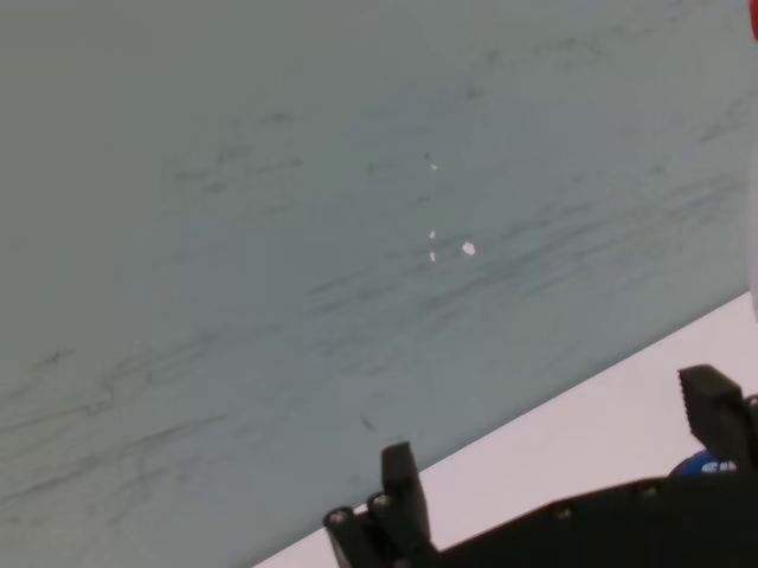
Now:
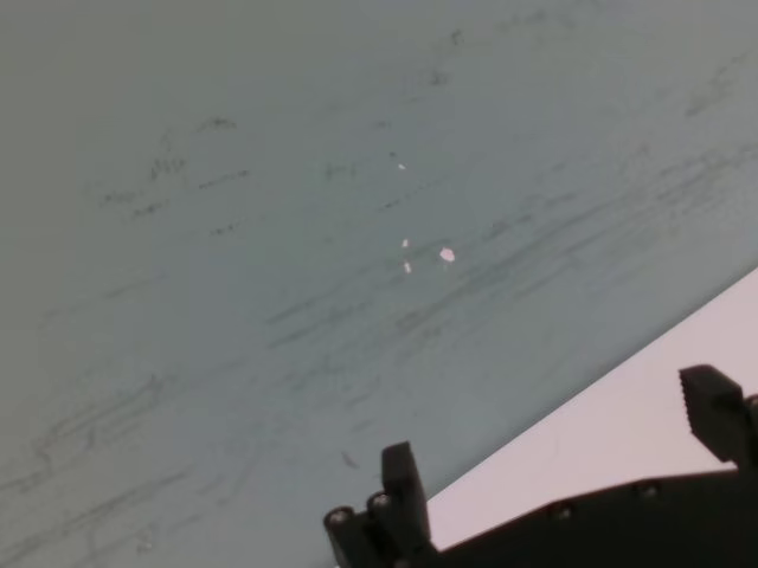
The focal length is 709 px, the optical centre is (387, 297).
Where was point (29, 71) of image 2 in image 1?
[125, 63]
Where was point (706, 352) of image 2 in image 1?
[696, 357]
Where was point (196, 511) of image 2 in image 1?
[230, 450]
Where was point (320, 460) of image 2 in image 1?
[340, 419]
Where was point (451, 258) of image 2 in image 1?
[472, 252]
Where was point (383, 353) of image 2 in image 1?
[403, 331]
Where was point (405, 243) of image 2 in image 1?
[432, 234]
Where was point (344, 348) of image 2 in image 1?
[369, 323]
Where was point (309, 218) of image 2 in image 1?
[349, 206]
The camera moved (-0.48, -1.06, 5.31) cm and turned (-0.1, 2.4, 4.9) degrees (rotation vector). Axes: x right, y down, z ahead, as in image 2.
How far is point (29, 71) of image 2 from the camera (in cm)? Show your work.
Match in image 1: (125, 63)
Lens distortion: small
Without the rotation = (125, 63) rotated by (0.1, -2.4, -4.9) degrees = (71, 83)
Shift in x = 71 - 29 = 42 px
Pixels from centre = 71 - 387 = -316 px
Depth = (focal length × move right - pixels from centre × move ahead) / shift = (709 × (-0.48) - (-316) × 5.31) / 42 = (-340.32 - (-1677.96)) / 42 = 1337.64 / 42 = 31.8 cm
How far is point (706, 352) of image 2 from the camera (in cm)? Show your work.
Match in image 1: (696, 357)
Lens distortion: small
Without the rotation = (696, 357) rotated by (0.1, -2.4, -4.9) degrees = (665, 330)
Shift in x = 665 - 706 = -41 px
Pixels from centre = 665 - 387 = 278 px
Depth = (focal length × move right - pixels from centre × move ahead) / shift = (709 × (-0.48) - 278 × 5.31) / (-41) = (-340.32 - 1476.18) / (-41) = -1816.5 / (-41) = 44.3 cm
